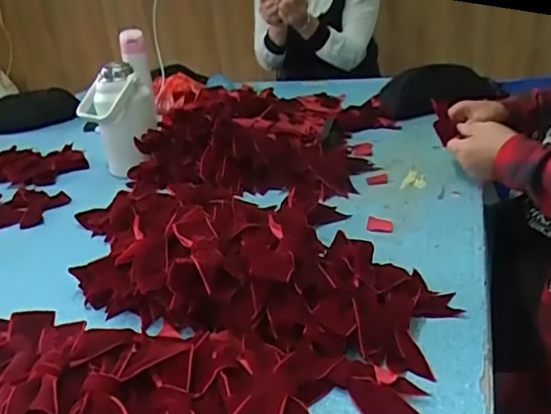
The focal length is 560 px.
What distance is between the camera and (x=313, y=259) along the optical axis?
56.2 centimetres

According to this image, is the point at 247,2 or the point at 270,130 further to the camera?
the point at 247,2

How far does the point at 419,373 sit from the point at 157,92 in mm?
1164

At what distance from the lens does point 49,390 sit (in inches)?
16.17

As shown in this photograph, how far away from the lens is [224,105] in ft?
3.783

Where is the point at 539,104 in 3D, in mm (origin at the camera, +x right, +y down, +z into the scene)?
(421, -162, 886)

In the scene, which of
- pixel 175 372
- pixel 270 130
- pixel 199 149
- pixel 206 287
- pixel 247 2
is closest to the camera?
pixel 175 372

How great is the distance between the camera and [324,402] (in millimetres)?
466

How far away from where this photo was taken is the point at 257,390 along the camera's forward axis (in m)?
0.447

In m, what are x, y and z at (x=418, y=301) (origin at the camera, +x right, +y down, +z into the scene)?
(0.144, 0.096, 0.562)

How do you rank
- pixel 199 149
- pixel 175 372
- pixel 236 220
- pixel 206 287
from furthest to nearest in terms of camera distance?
pixel 199 149
pixel 236 220
pixel 206 287
pixel 175 372

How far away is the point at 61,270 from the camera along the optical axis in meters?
0.737

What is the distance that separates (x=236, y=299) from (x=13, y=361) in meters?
0.202

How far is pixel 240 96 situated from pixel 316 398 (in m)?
0.822

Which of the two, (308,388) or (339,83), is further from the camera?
(339,83)

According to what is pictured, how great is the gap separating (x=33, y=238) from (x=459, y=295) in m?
0.603

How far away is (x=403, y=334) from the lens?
0.515 meters

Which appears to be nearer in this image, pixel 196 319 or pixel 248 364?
pixel 248 364

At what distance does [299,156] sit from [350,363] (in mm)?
523

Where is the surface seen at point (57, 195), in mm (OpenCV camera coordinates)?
(-379, -19, 969)

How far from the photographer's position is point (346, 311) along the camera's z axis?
51.9 cm

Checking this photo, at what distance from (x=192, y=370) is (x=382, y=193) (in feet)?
1.524

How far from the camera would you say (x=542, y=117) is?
2.929 ft
